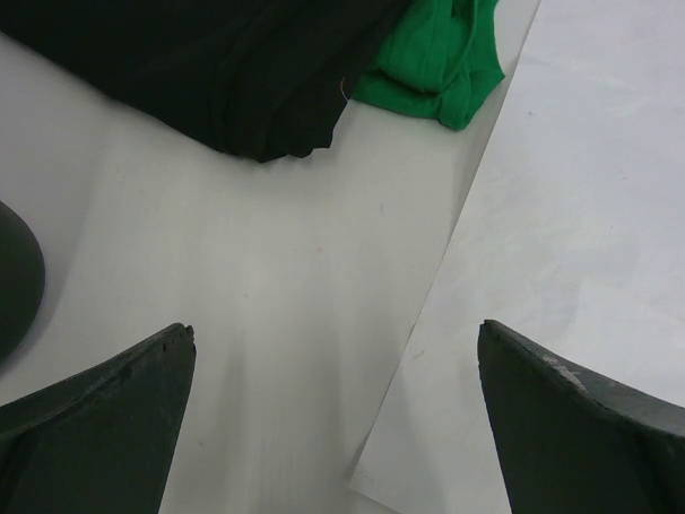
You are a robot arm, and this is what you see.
Q: how far till the fingertips are even with the creased white paper sheet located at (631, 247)
A rough figure will do.
A: 71 mm
Q: To grab the creased white paper sheet, do I steer left or right?
A: right
